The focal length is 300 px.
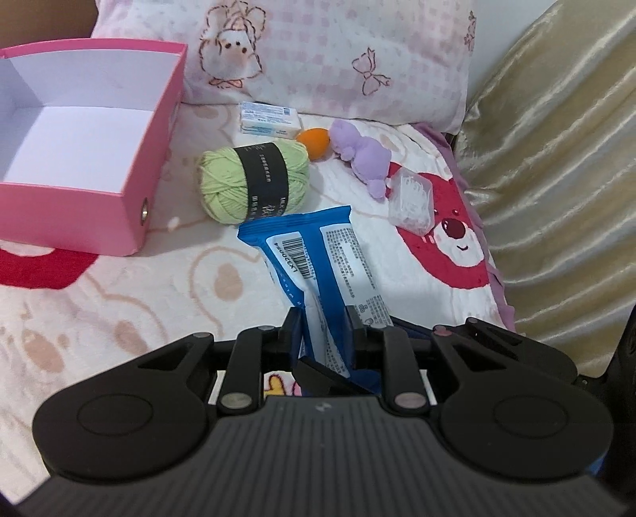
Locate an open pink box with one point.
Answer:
(79, 159)

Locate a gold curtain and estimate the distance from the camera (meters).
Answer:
[556, 159], 0.547 meters

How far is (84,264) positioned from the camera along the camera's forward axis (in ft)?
0.70

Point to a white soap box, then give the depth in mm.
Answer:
[270,119], 352 mm

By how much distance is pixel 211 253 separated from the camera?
0.27 metres

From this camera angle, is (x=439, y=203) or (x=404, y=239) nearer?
(x=404, y=239)

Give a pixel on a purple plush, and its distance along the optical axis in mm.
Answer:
(365, 159), 374 mm

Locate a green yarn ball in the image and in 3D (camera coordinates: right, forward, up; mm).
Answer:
(254, 178), at (-58, 257, 59)

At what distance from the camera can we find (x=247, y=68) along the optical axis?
1.076 feet

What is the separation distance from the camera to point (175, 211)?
27.7 cm

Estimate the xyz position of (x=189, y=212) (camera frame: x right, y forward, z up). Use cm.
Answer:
(-13.4, 28.3, 3.3)

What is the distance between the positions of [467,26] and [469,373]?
1.881 ft

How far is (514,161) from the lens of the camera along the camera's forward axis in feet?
2.23

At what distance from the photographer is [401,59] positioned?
0.39 meters

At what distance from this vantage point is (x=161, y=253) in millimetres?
253

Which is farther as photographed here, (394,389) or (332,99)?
(332,99)

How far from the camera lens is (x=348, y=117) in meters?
0.44

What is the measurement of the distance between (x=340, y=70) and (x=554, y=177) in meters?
0.56

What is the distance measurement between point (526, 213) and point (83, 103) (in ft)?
2.94

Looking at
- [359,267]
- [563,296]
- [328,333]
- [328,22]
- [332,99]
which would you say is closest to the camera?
[328,333]

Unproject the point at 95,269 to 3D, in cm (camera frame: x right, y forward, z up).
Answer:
(-20.9, 21.6, -2.3)

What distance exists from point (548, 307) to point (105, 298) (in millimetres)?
851

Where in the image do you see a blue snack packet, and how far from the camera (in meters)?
(318,271), 0.164 meters
